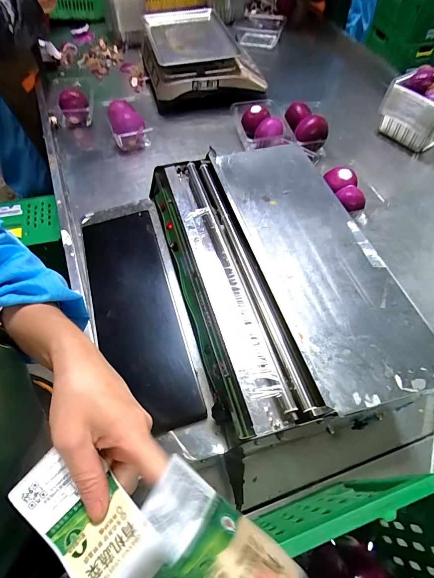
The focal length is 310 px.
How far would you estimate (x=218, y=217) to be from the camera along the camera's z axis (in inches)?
20.59

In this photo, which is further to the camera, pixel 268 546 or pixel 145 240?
pixel 145 240

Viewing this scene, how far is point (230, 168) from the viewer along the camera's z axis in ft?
1.945

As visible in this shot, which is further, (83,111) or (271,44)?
(271,44)

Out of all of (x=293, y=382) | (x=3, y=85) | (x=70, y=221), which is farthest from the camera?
(x=3, y=85)

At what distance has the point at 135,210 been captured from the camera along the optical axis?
0.613 meters

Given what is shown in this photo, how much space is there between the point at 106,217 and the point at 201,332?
31.3 centimetres

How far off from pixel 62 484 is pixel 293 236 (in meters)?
0.434

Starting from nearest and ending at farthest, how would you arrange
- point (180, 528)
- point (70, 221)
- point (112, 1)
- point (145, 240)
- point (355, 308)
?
point (180, 528) < point (355, 308) < point (145, 240) < point (70, 221) < point (112, 1)

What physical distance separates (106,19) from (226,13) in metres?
0.472

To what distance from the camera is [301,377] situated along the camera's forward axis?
0.365 m

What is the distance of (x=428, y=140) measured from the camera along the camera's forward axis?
929 mm

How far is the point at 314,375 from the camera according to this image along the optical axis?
0.348 m

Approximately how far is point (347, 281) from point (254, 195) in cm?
22.1

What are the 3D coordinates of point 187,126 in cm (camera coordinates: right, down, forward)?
(-9.5, -49.3, 104.0)

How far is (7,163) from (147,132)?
642 mm

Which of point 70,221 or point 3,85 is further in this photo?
point 3,85

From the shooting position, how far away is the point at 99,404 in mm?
201

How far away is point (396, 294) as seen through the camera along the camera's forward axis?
43.9cm

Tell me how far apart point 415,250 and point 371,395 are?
494 mm

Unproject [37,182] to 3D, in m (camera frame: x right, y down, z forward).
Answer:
(-0.667, -0.385, 1.184)

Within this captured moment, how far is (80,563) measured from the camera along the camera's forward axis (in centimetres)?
17.6

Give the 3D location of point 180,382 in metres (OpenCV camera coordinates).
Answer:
(-0.051, 0.130, 0.413)
